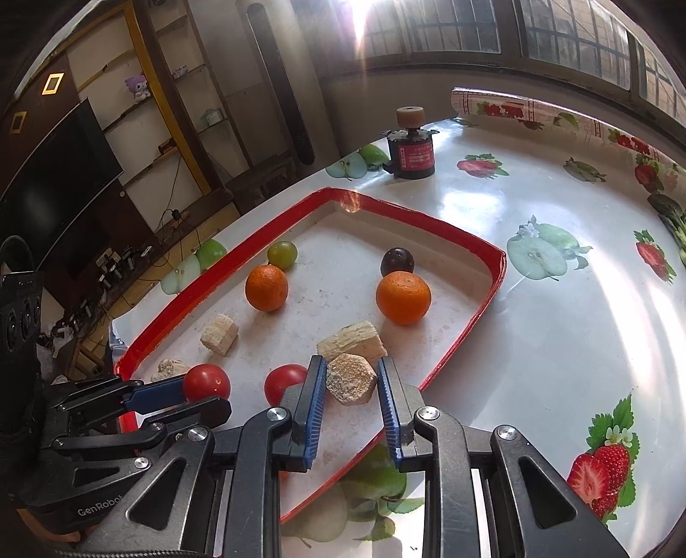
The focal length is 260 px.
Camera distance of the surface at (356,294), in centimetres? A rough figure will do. 20 centimetres
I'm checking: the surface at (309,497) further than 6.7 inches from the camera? no
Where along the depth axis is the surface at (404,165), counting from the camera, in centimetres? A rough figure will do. 30 centimetres
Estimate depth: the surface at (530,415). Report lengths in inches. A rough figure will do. 5 inches
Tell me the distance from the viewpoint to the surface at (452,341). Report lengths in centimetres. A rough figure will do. 16 centimetres
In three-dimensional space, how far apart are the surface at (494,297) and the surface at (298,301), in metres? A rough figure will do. 0.15 metres
